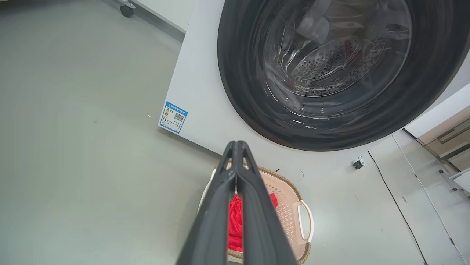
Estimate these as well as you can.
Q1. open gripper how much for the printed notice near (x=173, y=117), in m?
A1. Maybe 0.070 metres.

